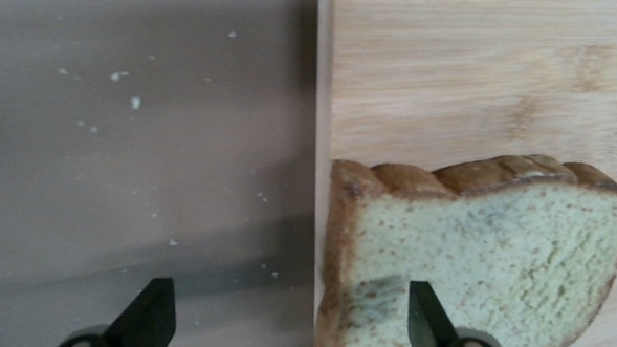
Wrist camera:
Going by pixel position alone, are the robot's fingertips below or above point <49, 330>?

Above.

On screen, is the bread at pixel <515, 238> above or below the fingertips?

Above.

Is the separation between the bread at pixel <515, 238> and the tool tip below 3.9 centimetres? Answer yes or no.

No.

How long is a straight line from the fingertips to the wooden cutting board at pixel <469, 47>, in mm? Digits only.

115

